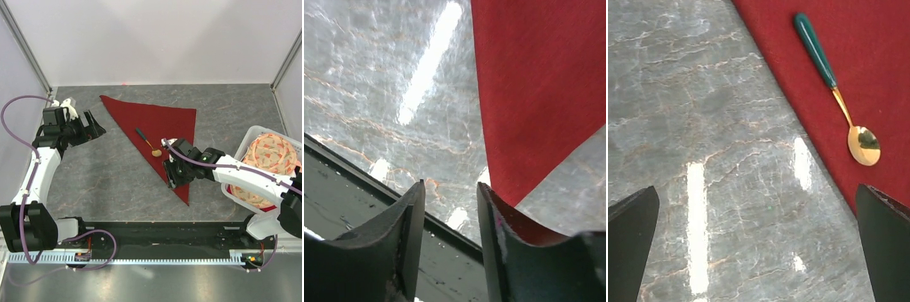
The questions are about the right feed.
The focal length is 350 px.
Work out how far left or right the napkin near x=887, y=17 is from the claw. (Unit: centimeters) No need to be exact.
16 centimeters to the right

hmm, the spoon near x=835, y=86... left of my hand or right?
Right

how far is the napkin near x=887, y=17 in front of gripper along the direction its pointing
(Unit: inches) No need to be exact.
12 inches

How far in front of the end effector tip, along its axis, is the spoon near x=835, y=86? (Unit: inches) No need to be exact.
8 inches

